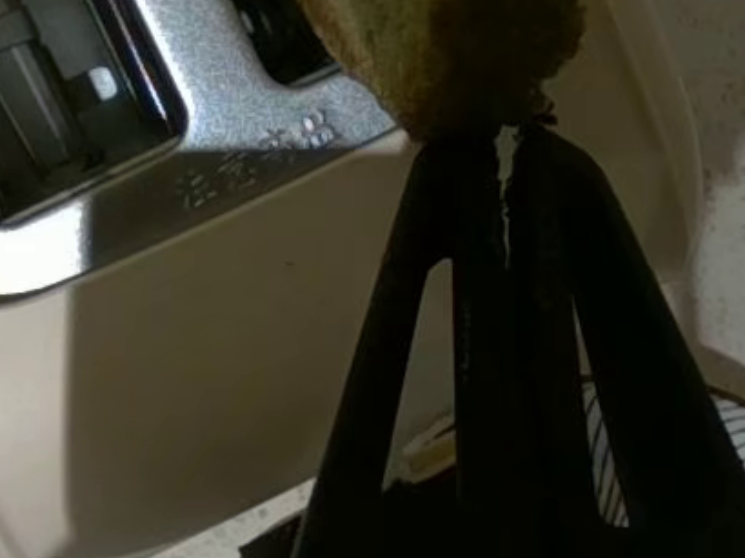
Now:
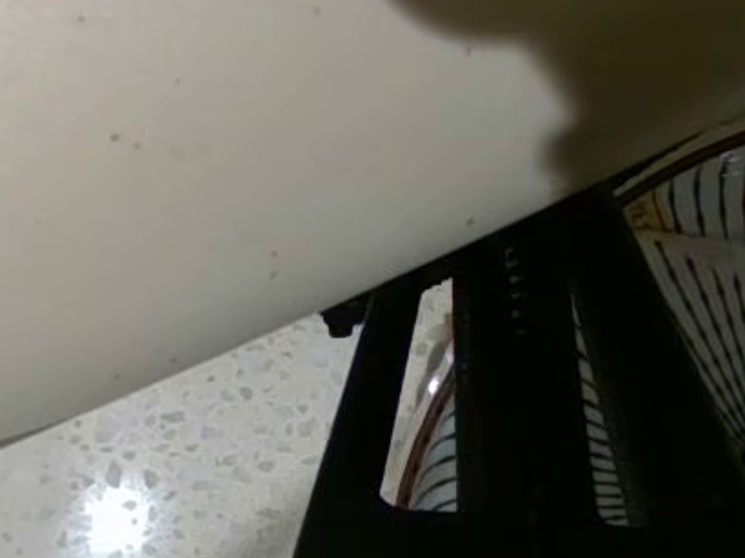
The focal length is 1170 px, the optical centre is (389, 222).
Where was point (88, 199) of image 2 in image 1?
[190, 456]
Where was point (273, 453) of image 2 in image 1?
out of view
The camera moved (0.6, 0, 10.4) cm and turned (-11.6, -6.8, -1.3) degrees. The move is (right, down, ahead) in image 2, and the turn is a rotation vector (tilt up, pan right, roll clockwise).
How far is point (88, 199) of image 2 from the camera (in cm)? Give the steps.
Same point in image 1: (190, 456)
Lens distortion: small
Without the rotation = (190, 456) rotated by (11.6, 6.8, 1.3) degrees = (331, 212)
Disparity in x = 331 - 88 = 243 px
Pixels from centre = 331 - 389 = -58 px
Depth = (focal length * move right - pixels from centre * move ahead) / disparity = (1170 * 0.6 - (-58) * 10.4) / 243 = (702 - (-603.2)) / 243 = 1305.2 / 243 = 5.4 cm
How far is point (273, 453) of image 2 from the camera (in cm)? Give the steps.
Same point in image 1: out of view, so can't triangulate
Estimated depth ~ 24.5 cm
